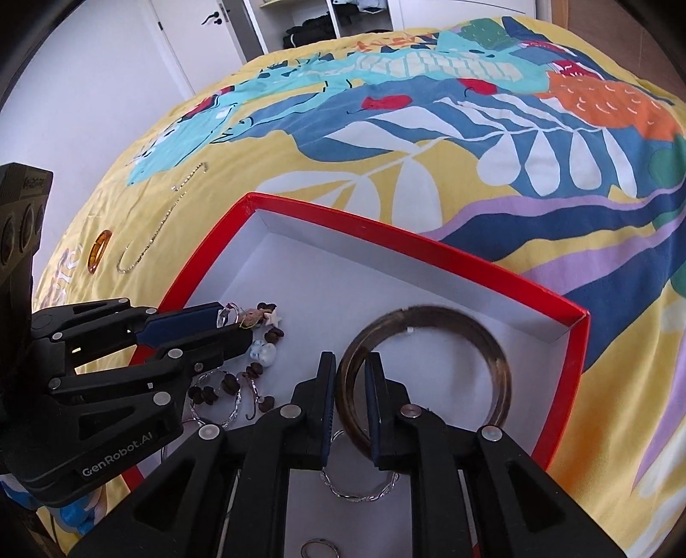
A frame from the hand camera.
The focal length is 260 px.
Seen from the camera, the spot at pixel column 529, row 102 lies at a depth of 8.3 inches.
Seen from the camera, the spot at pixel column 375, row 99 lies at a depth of 10.4 inches.
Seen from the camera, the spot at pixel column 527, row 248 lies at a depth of 4.9 inches.
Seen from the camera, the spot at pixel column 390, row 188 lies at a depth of 6.9 inches.
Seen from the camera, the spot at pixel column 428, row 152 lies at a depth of 7.2 inches.
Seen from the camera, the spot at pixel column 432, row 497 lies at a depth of 1.7 inches.
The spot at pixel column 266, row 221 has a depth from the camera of 6.8 inches.
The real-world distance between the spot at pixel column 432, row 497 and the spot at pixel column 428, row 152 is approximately 8.4 inches.
